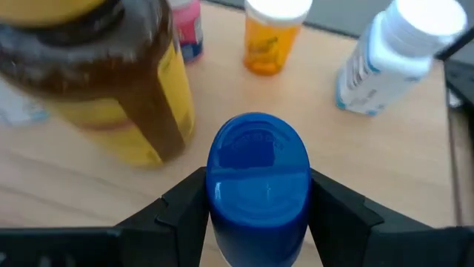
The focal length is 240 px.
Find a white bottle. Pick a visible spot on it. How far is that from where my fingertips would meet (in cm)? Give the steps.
Where the fingertips would meet: pixel (258, 175), depth ≈ 10.9 cm
White bottle: pixel (392, 51), depth ≈ 14.6 cm
Ahead = object depth - fingertip depth = 14.6 - 10.9 = 3.7 cm
Right of the fingertips ≈ 8.6 cm
Down from the fingertips ≈ -7.0 cm
Distance = √(ahead² + right² + down²) = √(3.7² + 8.6² + (-7.0)²) = 11.7 cm
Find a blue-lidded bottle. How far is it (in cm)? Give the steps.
Location: (258, 185)
Edges: (206, 189), (309, 189)
Apparent size = 309 - 206 = 103 px
True size ≈ 3.7 cm
Depth = focal length × true size / apparent size = 240 × 3.7 / 103 = 8.6 cm
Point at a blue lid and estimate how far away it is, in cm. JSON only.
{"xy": [215, 185], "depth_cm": 8.6}
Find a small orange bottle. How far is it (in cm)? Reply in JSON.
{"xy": [270, 37], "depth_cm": 16.8}
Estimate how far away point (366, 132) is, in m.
0.196
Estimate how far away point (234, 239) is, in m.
0.087
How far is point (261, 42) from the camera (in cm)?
17.5
